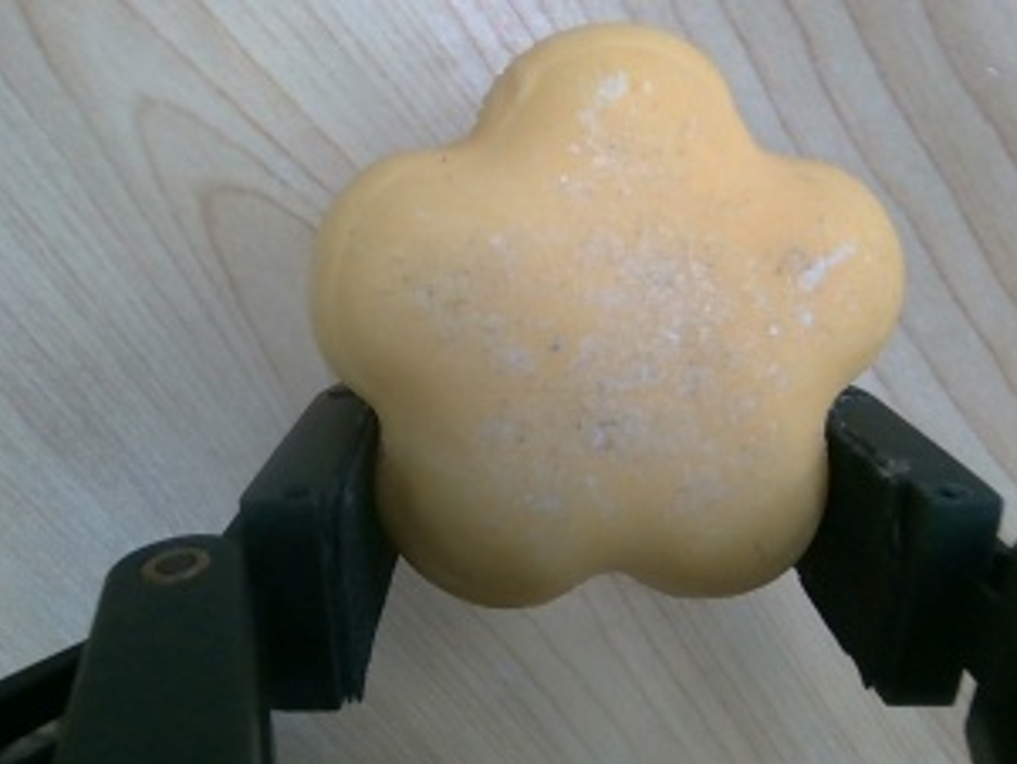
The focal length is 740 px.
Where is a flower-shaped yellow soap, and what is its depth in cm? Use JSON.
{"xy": [609, 282], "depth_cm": 6.9}
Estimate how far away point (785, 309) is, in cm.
7.2
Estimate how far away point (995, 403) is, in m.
0.14
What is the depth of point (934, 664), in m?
0.07
